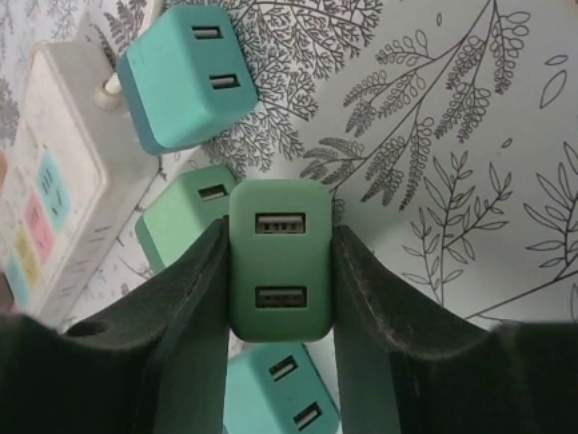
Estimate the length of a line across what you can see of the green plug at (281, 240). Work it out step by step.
Actual size ≈ 3.9 cm
Opposite edges: (281, 179), (281, 341)
Apparent size = 341 - 179 = 162 px
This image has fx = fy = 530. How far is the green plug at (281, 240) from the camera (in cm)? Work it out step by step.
Distance from the camera = focal length × actual size / apparent size = 530 × 3.9 / 162 = 12.8 cm
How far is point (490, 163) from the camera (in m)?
0.130
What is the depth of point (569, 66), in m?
0.112
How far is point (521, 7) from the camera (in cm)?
11.7
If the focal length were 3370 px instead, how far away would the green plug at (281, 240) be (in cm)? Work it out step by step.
Distance from the camera = focal length × actual size / apparent size = 3370 × 3.9 / 162 = 81.1 cm
